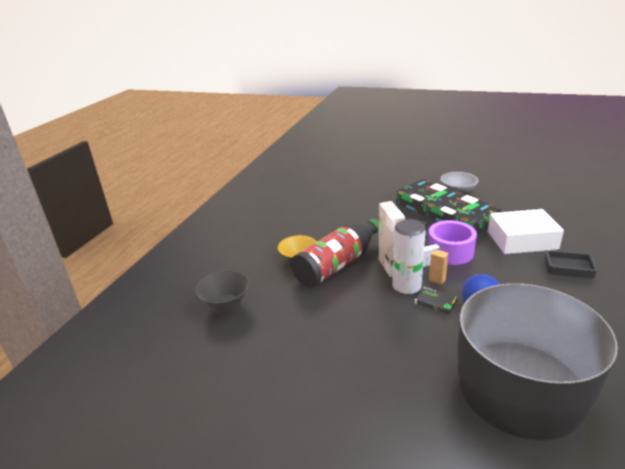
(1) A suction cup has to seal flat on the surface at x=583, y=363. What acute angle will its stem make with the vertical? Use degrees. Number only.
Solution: 83
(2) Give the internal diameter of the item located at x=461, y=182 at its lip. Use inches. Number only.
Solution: 3
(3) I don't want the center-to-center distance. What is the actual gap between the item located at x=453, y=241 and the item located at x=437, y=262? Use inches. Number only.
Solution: 2
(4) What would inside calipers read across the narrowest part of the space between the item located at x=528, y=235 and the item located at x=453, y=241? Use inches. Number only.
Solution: 2
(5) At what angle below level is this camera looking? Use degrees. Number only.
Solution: 31
